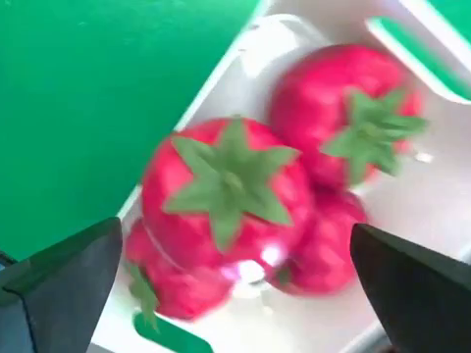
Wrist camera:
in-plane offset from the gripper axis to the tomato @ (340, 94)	Right by 4.8 centimetres, then up by 4.1 centimetres.
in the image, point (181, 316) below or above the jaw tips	Below.
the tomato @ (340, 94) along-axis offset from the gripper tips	5.0 centimetres.
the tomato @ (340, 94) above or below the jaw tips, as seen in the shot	Above.
